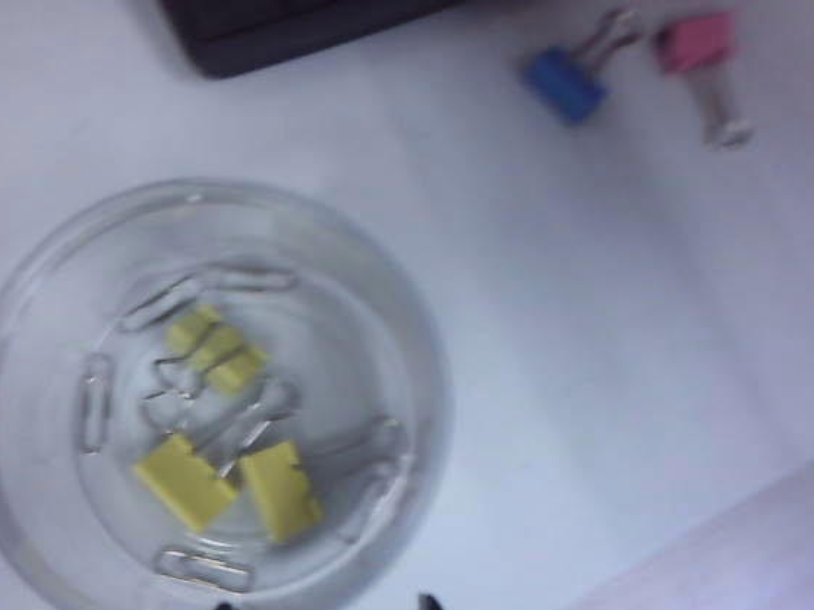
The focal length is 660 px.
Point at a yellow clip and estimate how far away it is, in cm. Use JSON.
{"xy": [277, 483], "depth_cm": 19.0}
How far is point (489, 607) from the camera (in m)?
0.203
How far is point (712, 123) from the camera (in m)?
0.242
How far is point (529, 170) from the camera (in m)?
0.228
